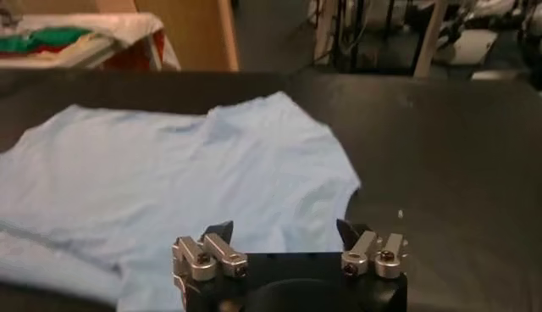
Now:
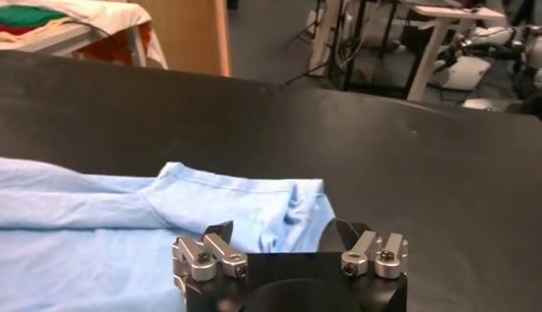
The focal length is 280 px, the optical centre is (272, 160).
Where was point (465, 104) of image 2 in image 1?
[473, 78]
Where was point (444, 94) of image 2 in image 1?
[451, 71]
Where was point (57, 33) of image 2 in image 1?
[86, 48]
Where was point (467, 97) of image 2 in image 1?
[475, 70]
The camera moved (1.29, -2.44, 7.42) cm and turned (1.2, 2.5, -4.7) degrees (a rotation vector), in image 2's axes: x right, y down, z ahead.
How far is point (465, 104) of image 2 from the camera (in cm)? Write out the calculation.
Same point in image 1: (473, 78)
Lens distortion: small
Corrected for the turn = (473, 78) rotated by (-1.2, -2.5, 4.7) degrees = (460, 102)
Disparity in x = 460 − 465 = -5 px, too small to triangulate
Estimated depth ≈ 169.9 cm
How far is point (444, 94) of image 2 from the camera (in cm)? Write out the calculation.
Same point in image 1: (451, 71)
Lens distortion: small
Corrected for the turn = (451, 71) rotated by (-1.2, -2.5, 4.7) degrees = (439, 94)
Disparity in x = 439 − 444 = -5 px, too small to triangulate
Estimated depth ≈ 243.5 cm
